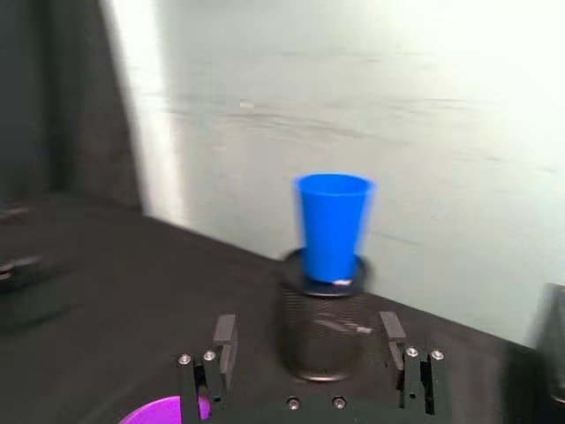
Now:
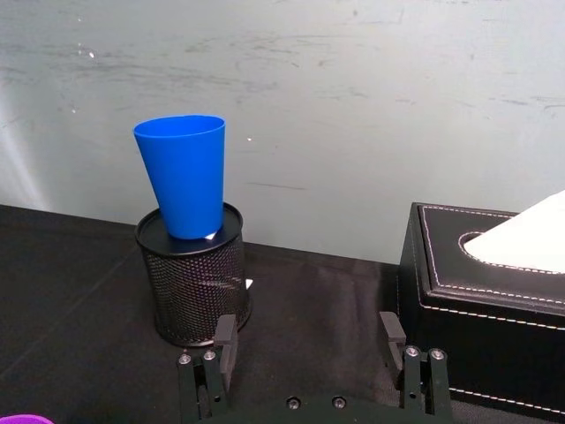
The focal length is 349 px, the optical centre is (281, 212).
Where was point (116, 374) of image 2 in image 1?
[240, 385]
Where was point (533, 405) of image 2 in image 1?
out of view
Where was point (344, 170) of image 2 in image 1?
[469, 232]
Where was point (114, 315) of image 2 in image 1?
[241, 333]
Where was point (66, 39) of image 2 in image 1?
[229, 91]
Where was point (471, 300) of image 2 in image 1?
out of view
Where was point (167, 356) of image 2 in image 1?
[283, 381]
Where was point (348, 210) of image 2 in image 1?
[468, 275]
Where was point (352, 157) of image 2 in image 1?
[480, 221]
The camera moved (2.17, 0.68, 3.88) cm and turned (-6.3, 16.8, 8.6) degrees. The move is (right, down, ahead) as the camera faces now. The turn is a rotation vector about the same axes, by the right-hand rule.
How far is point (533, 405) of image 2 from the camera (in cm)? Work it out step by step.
Match in image 1: out of view, so can't triangulate
Depth by eye ≈ 23.1 cm
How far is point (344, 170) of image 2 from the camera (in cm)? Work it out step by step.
Match in image 1: (469, 232)
Lens distortion: small
With the camera's turn undone = (469, 232) rotated by (6.3, -16.8, -8.6) degrees = (351, 175)
Parallax in x = 351 - 344 = 7 px, too small to triangulate
Depth by eye ≈ 63.3 cm
